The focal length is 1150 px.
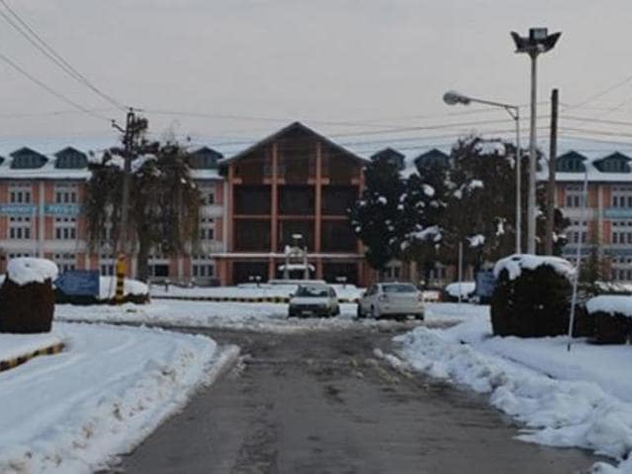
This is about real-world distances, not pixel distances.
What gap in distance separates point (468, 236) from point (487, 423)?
5736 cm

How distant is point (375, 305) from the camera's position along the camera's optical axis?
150 ft

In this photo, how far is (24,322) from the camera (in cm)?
2933

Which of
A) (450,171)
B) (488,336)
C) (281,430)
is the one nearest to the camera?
(281,430)

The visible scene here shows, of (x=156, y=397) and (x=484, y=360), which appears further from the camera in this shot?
(x=484, y=360)

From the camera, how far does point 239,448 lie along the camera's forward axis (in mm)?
11391

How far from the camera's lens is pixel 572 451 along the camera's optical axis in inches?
445

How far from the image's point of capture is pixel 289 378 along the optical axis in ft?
63.9

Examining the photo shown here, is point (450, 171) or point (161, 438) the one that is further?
point (450, 171)

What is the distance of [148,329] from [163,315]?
12.4 m

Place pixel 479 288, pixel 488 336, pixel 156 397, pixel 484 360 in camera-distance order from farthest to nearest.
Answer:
pixel 479 288 > pixel 488 336 > pixel 484 360 > pixel 156 397

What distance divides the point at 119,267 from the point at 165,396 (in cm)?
3669

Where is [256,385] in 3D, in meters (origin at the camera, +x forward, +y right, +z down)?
(18.19, -0.94, 2.34)

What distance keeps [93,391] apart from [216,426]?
329 cm

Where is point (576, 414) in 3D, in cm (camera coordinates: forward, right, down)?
(1349, 305, 207)

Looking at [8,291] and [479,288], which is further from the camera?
[479,288]

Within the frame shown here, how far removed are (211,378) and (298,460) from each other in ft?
28.7

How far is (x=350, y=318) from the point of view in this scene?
46874 millimetres

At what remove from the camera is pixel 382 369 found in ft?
70.1

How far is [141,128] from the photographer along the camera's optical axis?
66379 millimetres

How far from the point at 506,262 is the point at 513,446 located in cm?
1569

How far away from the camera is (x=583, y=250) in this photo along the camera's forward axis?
5571cm

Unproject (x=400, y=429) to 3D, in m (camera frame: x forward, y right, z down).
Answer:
(12.95, 0.95, 2.17)
